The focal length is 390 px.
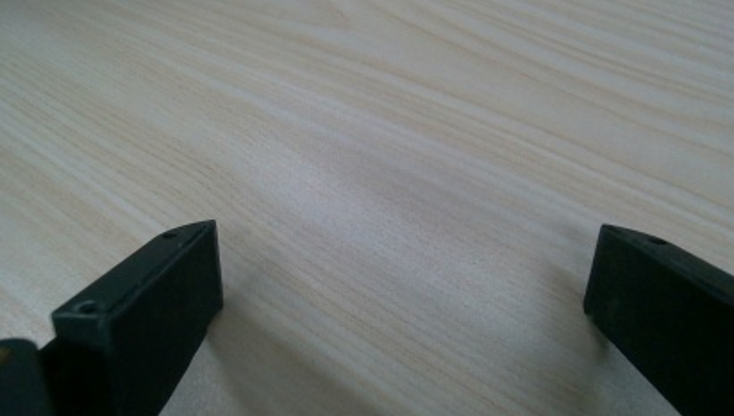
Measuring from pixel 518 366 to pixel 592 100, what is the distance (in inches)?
3.59

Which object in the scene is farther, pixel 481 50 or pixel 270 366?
pixel 481 50

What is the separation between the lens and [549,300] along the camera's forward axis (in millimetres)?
99

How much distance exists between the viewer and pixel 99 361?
2.02 inches

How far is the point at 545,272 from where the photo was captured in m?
0.103

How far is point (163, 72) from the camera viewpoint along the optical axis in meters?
0.134

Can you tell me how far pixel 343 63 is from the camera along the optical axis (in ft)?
0.447

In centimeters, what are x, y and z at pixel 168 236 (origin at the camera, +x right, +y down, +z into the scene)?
(-3.7, 0.5, 7.2)

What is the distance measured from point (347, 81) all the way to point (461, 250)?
0.227ft

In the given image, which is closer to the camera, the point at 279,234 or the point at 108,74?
the point at 279,234

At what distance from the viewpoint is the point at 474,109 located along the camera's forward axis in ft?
0.417

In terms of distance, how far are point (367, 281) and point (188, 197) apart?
5.7 centimetres

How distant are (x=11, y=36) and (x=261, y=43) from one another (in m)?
0.093

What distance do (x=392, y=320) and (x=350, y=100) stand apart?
72 mm

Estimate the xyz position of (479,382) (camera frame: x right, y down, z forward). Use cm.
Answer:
(2.6, 4.1, 9.0)

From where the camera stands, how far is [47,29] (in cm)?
14.4

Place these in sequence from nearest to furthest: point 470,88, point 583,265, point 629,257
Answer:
point 629,257 < point 583,265 < point 470,88

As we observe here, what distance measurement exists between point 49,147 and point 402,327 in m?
0.121

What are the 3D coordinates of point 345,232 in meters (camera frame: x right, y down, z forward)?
(-0.006, 0.007, 0.107)

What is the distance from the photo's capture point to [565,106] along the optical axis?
0.420 feet

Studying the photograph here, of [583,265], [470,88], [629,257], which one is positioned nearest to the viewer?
[629,257]

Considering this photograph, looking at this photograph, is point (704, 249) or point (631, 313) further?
point (704, 249)

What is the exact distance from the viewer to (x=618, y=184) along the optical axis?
11.5cm
